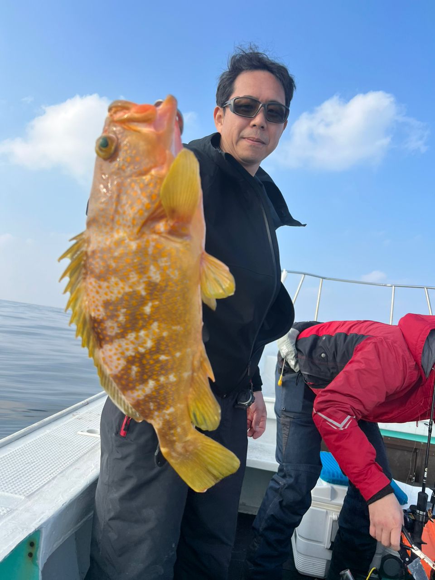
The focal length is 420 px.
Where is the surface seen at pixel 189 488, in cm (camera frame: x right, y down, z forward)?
(-14, 98, 208)

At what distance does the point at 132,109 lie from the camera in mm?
1222

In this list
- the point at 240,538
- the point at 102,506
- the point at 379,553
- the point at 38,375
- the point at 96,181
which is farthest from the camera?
the point at 38,375

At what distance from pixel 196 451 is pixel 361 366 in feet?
5.59

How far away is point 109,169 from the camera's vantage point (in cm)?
125

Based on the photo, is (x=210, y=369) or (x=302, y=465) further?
(x=302, y=465)

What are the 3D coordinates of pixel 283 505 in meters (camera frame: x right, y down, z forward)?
(0.50, 1.63, 3.17)

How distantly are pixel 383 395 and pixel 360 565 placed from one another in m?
1.61

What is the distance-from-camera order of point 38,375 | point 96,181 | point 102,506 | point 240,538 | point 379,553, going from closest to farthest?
1. point 96,181
2. point 102,506
3. point 379,553
4. point 240,538
5. point 38,375

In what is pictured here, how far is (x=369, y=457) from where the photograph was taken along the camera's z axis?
2521mm

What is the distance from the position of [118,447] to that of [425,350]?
2043 mm

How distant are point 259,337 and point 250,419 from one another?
0.68m

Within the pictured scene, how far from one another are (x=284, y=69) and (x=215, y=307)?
5.45ft

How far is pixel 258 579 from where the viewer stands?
10.4ft

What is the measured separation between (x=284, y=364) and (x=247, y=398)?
1574mm

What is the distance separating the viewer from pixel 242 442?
2312 millimetres

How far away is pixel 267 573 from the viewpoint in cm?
316

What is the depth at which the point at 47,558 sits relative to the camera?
6.86 ft

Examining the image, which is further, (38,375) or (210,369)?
(38,375)

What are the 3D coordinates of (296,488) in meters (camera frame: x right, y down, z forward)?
(0.60, 1.51, 3.18)

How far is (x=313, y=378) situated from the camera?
3.45 metres

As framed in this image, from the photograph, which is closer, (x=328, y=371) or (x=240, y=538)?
(x=328, y=371)

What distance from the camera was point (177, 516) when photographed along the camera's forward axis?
1.95m
